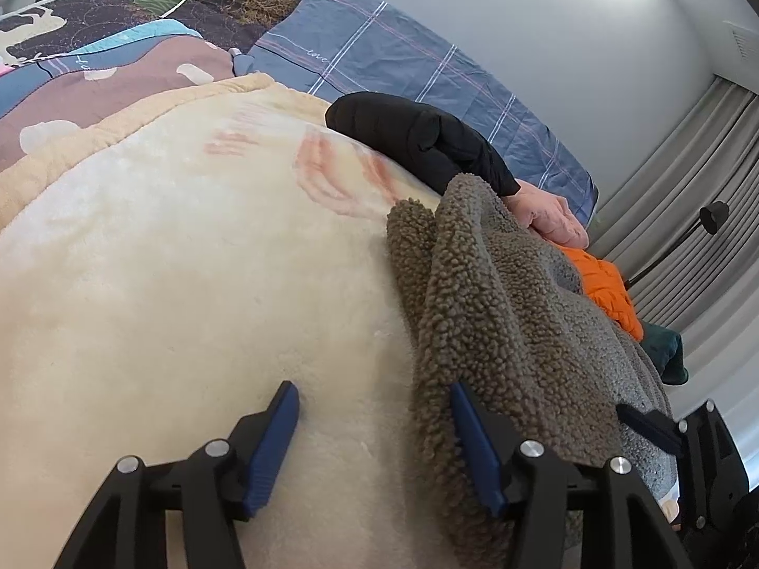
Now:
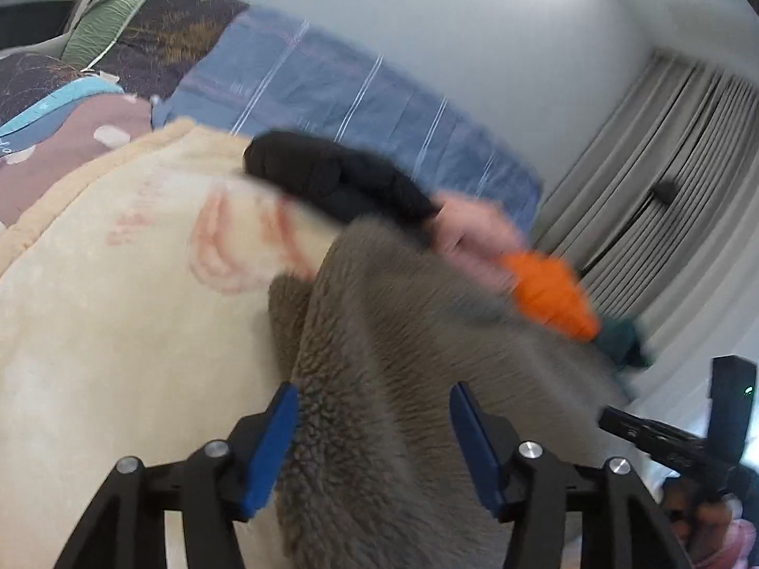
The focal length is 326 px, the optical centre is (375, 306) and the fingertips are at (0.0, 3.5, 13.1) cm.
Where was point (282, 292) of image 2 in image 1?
[409, 214]
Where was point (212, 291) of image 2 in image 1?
[326, 209]
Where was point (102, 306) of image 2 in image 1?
[205, 200]
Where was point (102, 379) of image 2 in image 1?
[203, 267]
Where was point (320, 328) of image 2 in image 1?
[457, 249]
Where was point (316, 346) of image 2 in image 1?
[453, 265]
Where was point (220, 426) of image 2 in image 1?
[343, 335]
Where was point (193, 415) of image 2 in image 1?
[314, 318]
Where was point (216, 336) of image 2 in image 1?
[336, 246]
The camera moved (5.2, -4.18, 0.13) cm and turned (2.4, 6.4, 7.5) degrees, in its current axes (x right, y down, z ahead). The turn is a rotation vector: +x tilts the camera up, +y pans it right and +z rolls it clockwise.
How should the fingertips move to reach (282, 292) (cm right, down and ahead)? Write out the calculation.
Same point in image 1: (409, 214)
Lens distortion: small
Without the rotation = (409, 214) rotated by (-2.4, -6.4, -7.5) degrees = (361, 228)
Shift in x = 361 - 282 = 79 px
Pixels from centre = 361 - 375 = -14 px
Depth = (focal length * move right - pixels from centre * move ahead) / shift = (326 * 5.2 - (-14) * 0.13) / 79 = (1695.2 - (-1.82)) / 79 = 1697.02 / 79 = 21.5 cm
Right of the camera ~ -6.3 cm
Down from the camera ~ -0.9 cm
From the fingertips = (right, down, depth) - fingertips = (-6.3, -0.9, 21.5) - (0.0, 3.5, 13.1) = (-6.3, -4.4, 8.4) cm
Between the fingers? no
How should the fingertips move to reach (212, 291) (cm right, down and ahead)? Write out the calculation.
Same point in image 1: (326, 209)
Lens distortion: too large to triangulate
Estimated depth ~ 21.4 cm
Right of the camera ~ -11.7 cm
Down from the camera ~ -1.1 cm
From the fingertips = (right, down, depth) - fingertips = (-11.7, -1.1, 21.4) - (0.0, 3.5, 13.1) = (-11.7, -4.6, 8.3) cm
Between the fingers? no
